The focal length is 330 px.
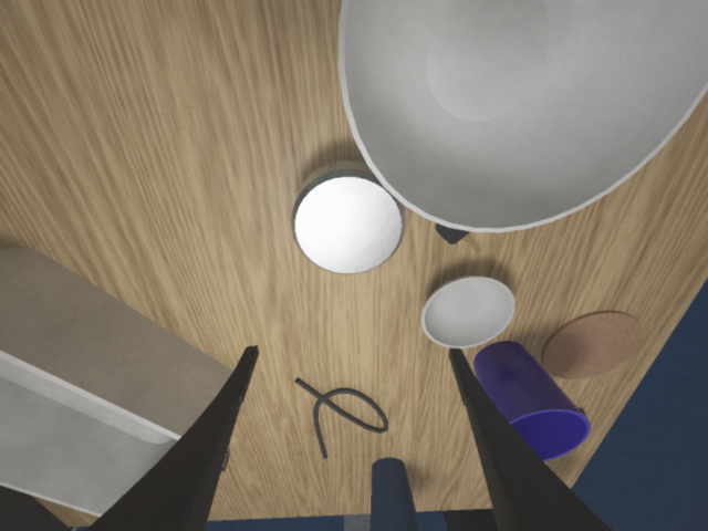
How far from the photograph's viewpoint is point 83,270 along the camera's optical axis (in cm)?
29.3

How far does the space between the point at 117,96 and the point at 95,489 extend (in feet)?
1.349

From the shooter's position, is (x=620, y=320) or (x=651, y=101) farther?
(x=620, y=320)

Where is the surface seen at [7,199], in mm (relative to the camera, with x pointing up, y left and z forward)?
(52, 272, 257)

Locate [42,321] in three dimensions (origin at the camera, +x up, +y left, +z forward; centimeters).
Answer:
(-4.3, 24.1, 25.4)

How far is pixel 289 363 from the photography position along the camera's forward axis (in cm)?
36.3

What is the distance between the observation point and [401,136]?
0.217 meters

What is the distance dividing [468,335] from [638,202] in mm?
181

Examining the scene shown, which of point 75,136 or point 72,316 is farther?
point 72,316

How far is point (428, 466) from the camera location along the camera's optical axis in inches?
19.17

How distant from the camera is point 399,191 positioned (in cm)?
19.5

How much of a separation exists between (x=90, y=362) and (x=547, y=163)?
1.228ft

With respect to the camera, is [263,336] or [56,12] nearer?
[56,12]

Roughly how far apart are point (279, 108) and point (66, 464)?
17.28 inches

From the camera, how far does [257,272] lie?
29.9 cm

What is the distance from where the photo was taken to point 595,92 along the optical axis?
207mm

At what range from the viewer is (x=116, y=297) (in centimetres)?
31.0
